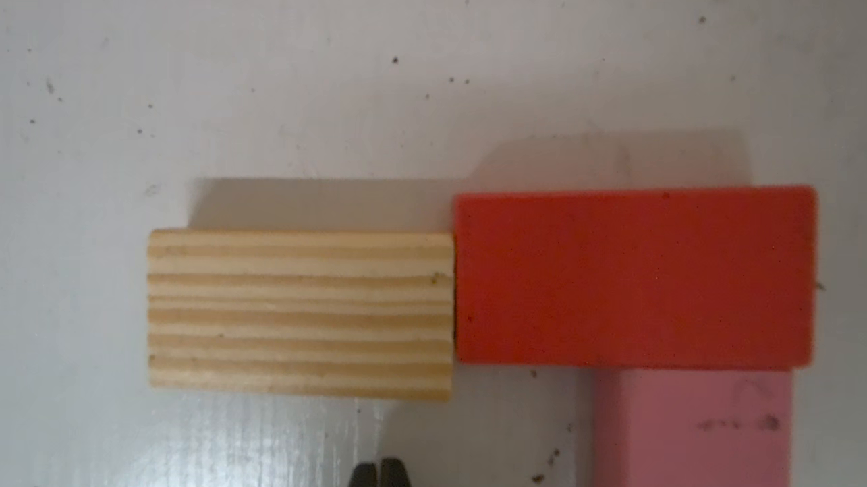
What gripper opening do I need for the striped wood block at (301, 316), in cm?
3.1cm.
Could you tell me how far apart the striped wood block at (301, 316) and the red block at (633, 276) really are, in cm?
6.5cm.
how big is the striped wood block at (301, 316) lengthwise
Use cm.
6.2cm.
